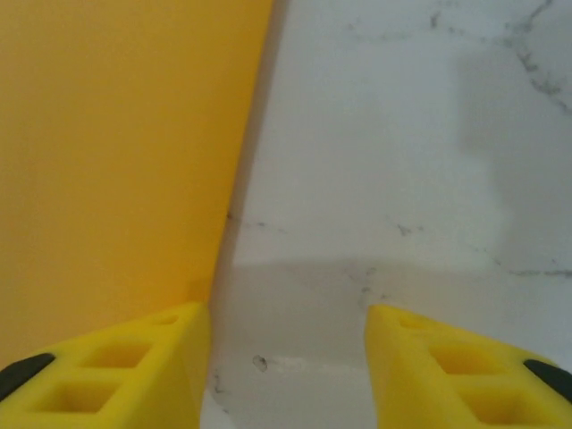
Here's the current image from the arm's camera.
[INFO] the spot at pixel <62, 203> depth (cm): 9.8
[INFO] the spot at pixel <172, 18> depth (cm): 8.7
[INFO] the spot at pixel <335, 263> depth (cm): 9.5
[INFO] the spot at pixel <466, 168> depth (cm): 8.8
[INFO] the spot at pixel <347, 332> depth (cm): 9.8
